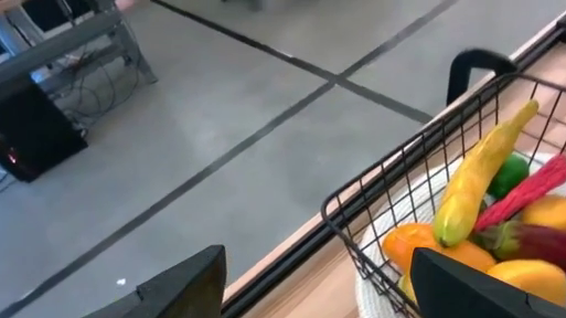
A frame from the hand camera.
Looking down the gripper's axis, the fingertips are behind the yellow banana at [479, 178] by 27 centimeters.
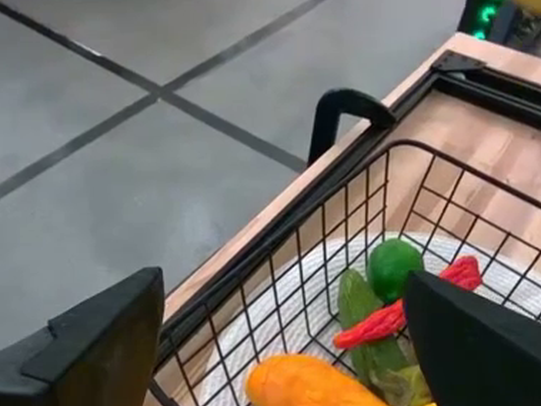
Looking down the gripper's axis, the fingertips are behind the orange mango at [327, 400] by 14 centimeters.
